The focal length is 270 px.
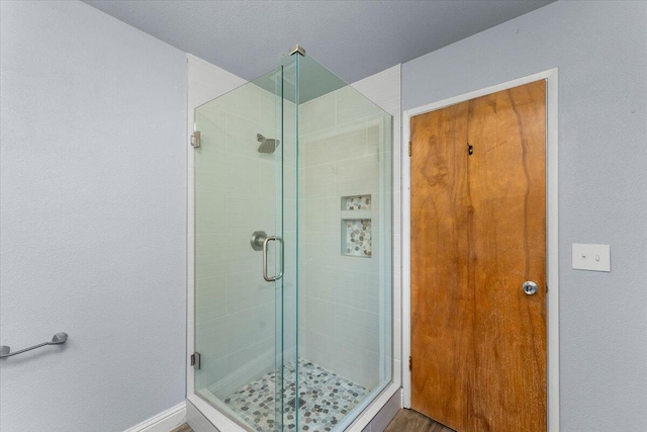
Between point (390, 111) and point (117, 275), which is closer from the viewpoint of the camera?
point (117, 275)

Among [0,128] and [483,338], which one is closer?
[0,128]

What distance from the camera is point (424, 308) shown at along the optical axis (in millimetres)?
1713

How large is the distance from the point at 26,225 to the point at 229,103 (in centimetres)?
109

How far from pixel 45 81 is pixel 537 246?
7.80 ft

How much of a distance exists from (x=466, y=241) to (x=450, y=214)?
0.17 metres

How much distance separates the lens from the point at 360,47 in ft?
5.44

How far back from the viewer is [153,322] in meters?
1.52

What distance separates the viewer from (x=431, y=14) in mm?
1394

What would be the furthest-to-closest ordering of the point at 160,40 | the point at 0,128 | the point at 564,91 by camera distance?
1. the point at 160,40
2. the point at 564,91
3. the point at 0,128

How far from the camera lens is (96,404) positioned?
1.32 metres

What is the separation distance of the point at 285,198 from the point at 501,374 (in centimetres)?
144

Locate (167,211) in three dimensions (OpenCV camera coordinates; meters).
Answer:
(-0.90, -0.02, 1.59)

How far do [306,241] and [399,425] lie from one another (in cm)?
126

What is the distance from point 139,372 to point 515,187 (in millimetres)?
2196

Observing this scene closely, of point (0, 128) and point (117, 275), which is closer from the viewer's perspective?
point (0, 128)

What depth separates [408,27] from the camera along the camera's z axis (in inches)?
58.7

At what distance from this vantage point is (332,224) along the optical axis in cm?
176

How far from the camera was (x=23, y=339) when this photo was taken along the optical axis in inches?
44.9

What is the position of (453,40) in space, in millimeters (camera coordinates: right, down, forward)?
(759, -1022, 1604)

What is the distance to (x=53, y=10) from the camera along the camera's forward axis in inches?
47.9

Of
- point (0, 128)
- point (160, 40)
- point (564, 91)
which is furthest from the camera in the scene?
point (160, 40)

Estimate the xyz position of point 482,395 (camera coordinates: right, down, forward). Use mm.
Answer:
(866, 974, 1494)
